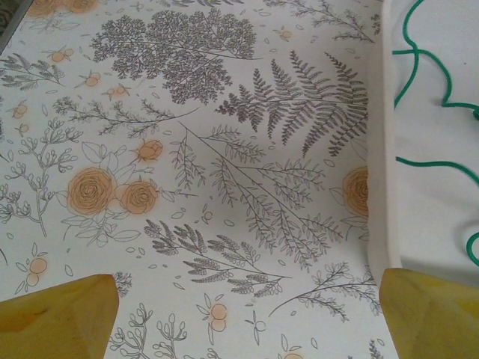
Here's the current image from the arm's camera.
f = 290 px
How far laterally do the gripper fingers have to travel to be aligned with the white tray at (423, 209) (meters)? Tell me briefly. 0.13 metres to the right, more or less.
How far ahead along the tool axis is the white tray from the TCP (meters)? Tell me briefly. Still 0.11 metres.
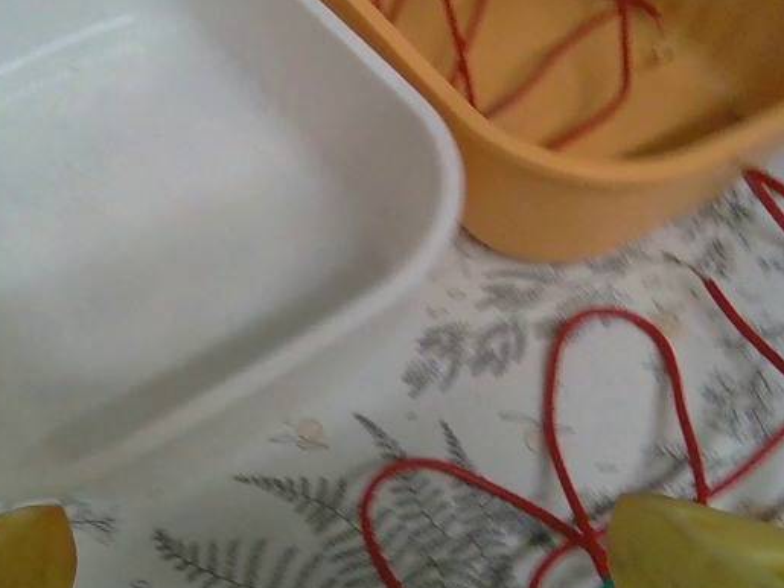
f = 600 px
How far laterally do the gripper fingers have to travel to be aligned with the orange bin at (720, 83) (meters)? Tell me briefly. 0.16 metres to the right, more or less.
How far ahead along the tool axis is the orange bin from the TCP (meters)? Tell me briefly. Still 0.20 metres.
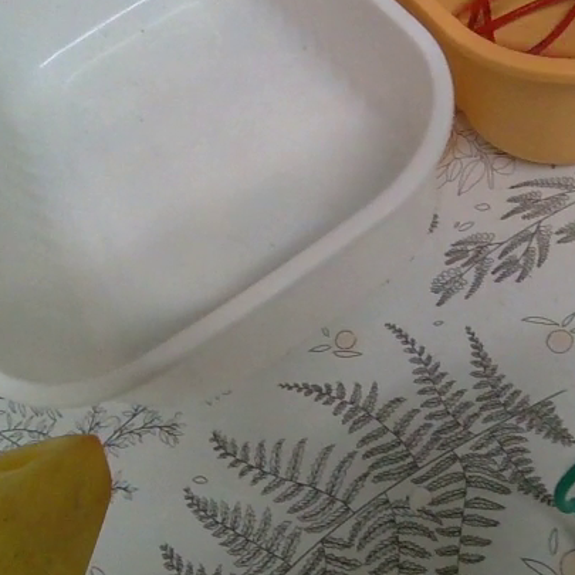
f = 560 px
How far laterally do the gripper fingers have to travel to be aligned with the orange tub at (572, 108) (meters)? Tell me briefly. 0.06 metres to the right, more or less.
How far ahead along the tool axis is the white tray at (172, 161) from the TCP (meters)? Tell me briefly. Still 0.17 metres.
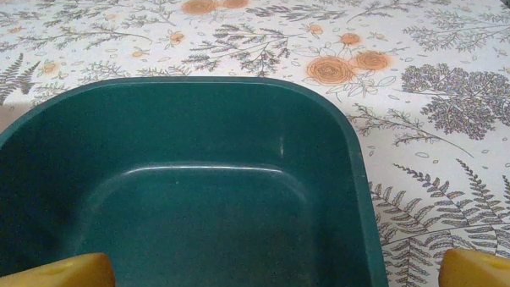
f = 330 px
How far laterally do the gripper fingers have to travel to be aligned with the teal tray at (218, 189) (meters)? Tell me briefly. 0.03 metres to the left, more or less.
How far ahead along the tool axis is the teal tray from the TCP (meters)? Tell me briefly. Still 0.10 metres.
